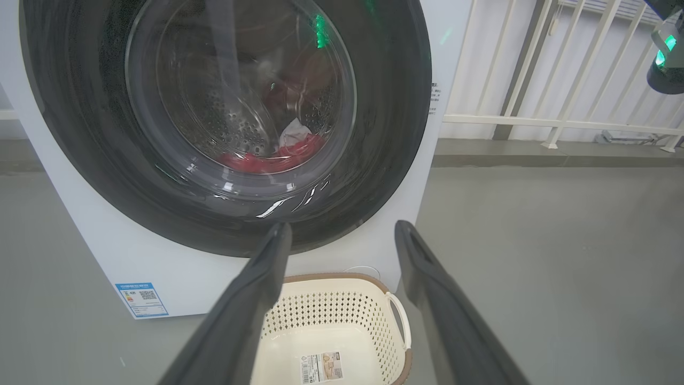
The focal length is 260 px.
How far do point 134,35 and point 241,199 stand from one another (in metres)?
0.256

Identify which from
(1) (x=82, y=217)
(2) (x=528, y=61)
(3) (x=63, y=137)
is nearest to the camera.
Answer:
(3) (x=63, y=137)

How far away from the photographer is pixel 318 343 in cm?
56.0

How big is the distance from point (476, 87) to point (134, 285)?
163.8cm

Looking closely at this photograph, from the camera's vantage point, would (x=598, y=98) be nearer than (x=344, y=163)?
No

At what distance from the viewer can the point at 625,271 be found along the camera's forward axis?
31.34 inches

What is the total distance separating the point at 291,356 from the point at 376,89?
20.81 inches

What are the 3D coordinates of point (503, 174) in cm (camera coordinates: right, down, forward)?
(85.8, -17.3, 137.5)

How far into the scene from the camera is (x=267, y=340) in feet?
1.823

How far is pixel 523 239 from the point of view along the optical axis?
3.012 feet

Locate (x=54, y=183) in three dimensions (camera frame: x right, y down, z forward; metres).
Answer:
(-0.434, -0.035, 0.364)

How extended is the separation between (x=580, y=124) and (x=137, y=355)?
2153 millimetres

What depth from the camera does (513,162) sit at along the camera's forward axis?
1448 millimetres

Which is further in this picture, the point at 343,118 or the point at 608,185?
the point at 608,185

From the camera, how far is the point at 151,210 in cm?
37.9

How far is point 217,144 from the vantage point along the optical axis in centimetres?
46.5

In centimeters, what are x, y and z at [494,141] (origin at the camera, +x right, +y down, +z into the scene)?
(93.4, -40.2, 158.6)

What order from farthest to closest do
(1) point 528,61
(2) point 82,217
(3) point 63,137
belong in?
(1) point 528,61 > (2) point 82,217 > (3) point 63,137

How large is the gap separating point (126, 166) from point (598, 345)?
102.9cm

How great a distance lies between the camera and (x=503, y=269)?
788 mm

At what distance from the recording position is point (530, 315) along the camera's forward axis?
0.655 meters

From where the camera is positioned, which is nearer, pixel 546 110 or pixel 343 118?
pixel 343 118

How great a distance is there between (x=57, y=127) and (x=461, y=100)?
1.570 meters
